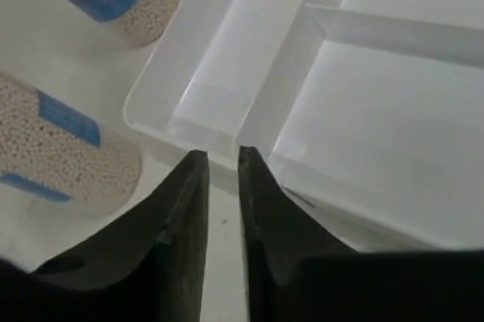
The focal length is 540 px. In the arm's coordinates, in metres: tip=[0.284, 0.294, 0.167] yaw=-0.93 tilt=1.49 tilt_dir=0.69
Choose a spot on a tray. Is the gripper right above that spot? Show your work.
Tray: pixel (457, 30)
Where the gripper would land: (391, 279)
Error right in the image ≈ 0.061 m
Error up in the image ≈ 0.102 m
Image right, in the arm's axes = (cos(yaw), sin(yaw)) = (cos(-0.93), sin(-0.93)) = (0.598, -0.802)
Image up, in the arm's axes = (-sin(yaw), cos(yaw)) = (0.802, 0.598)
Move = error right * image right + error up * image up = 0.061 * (0.598, -0.802) + 0.102 * (0.802, 0.598) = (0.118, 0.012) m
New position = tip + move = (0.284, 0.294) + (0.118, 0.012) = (0.402, 0.306) m
Length of the move = sqrt(0.118^2 + 0.012^2) = 0.119 m
Lined up (within 0.02 m)? 0.119 >= 0.02, so no
